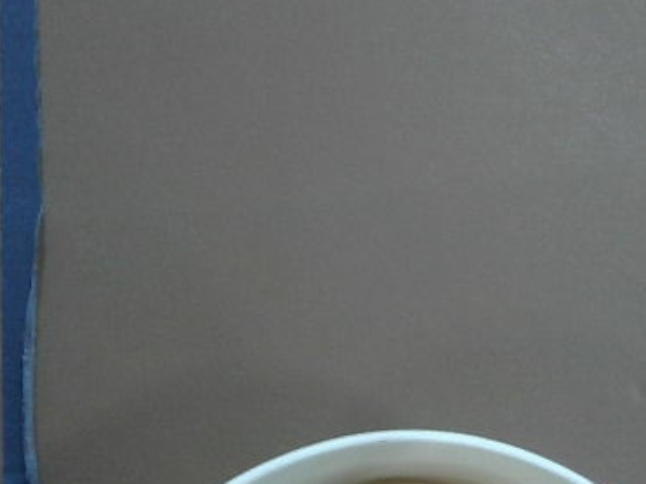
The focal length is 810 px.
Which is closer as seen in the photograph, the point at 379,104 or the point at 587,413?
the point at 587,413

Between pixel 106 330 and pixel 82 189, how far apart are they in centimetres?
3.6

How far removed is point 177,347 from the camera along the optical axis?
0.190 meters

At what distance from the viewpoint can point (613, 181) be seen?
8.21 inches

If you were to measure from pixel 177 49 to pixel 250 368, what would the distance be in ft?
0.282

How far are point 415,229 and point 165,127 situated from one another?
68 millimetres

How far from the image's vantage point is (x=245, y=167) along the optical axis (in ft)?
0.671

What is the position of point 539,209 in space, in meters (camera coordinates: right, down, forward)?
(0.055, -0.008, 0.205)

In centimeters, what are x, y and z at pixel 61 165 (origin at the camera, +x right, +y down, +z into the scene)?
(-6.4, -1.9, 20.2)

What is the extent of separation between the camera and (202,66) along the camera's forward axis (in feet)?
0.696

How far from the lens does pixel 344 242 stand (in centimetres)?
20.0

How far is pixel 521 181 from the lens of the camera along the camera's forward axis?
207 mm

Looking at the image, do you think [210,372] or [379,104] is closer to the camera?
[210,372]

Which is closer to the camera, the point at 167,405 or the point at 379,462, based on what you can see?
the point at 379,462

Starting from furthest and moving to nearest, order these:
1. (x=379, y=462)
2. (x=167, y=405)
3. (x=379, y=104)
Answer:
(x=379, y=104) > (x=167, y=405) > (x=379, y=462)

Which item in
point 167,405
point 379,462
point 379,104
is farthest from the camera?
point 379,104

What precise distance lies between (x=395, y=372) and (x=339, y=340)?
15 millimetres

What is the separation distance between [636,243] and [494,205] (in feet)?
0.124

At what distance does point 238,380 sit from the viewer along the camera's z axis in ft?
0.618

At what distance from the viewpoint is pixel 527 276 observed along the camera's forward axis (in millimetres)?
200

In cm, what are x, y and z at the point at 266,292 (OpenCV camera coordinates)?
(-1.4, 1.2, 19.5)

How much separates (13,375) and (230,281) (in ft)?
0.175

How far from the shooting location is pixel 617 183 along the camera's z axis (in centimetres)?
20.8
